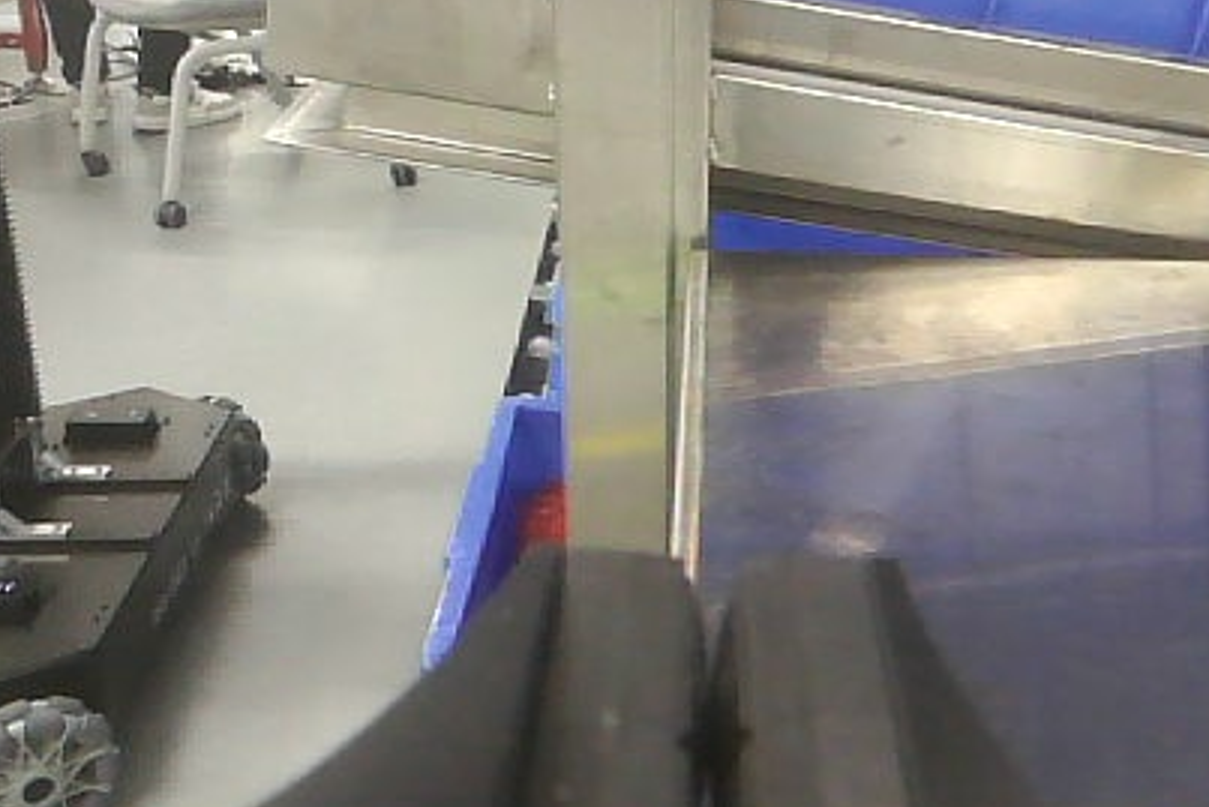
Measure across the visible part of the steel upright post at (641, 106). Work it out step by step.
True size: about 6.3 cm
Edge pixels: (556, 106), (709, 106)
Apparent size = 709 - 556 = 153 px
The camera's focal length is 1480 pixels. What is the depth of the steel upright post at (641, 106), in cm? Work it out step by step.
Distance from the camera = focal length * true size / apparent size = 1480 * 6.3 / 153 = 60.9 cm
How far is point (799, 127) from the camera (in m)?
0.624
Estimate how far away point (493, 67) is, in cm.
64.9
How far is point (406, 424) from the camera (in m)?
2.141
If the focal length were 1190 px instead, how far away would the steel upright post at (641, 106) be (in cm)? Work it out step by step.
Distance from the camera = focal length * true size / apparent size = 1190 * 6.3 / 153 = 49.0 cm
